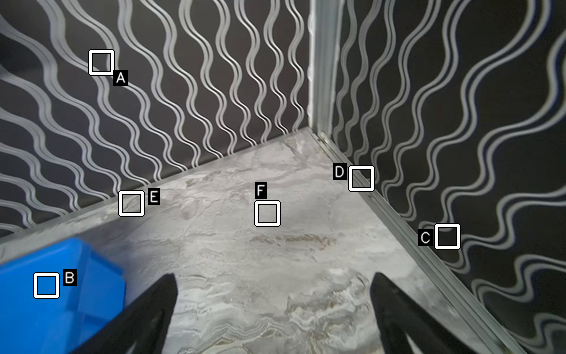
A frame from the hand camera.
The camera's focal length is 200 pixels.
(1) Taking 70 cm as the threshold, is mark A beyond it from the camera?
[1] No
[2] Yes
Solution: 1
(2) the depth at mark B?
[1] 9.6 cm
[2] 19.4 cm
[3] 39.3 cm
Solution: 2
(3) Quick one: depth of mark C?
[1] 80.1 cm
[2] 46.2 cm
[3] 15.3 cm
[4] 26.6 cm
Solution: 4
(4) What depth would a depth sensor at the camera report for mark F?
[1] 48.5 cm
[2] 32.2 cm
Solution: 2
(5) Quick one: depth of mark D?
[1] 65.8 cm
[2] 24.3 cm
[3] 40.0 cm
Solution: 3
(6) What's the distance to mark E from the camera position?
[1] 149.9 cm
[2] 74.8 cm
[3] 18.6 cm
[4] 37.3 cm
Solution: 4
